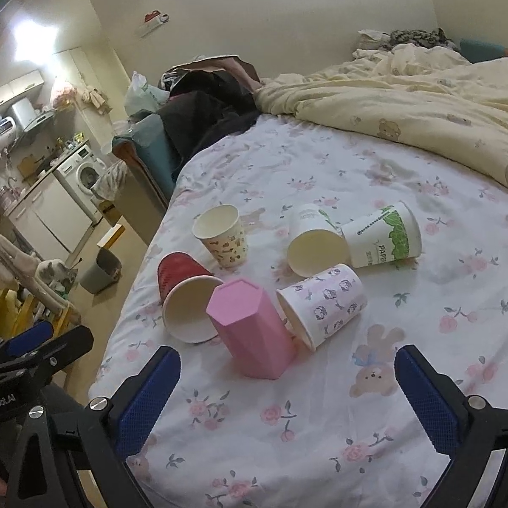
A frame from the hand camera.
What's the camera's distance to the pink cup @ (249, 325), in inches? ~8.0 in.
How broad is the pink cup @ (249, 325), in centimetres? ~5.3 cm.
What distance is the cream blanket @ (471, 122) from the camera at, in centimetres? ~34.7 cm.
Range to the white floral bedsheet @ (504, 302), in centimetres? ~21.0 cm.
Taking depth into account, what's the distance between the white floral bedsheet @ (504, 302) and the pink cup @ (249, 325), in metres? ~0.266 m.
